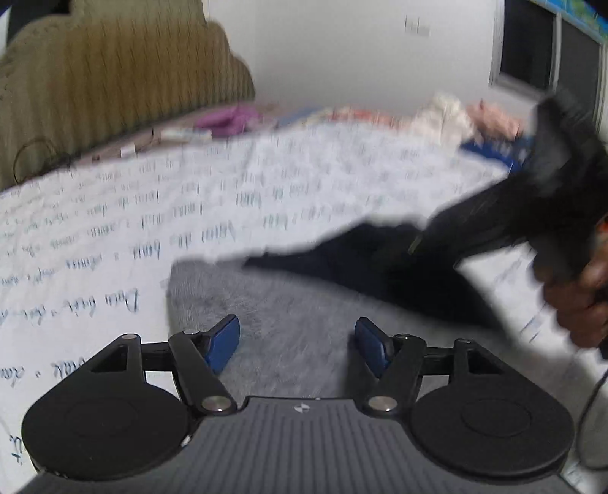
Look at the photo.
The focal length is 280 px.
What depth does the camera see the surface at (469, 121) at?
62 centimetres
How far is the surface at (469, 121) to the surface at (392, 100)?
120 centimetres
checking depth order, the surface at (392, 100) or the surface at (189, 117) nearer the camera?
The surface at (189, 117)
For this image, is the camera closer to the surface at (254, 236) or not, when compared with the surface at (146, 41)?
Yes
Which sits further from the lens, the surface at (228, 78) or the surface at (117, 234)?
The surface at (228, 78)
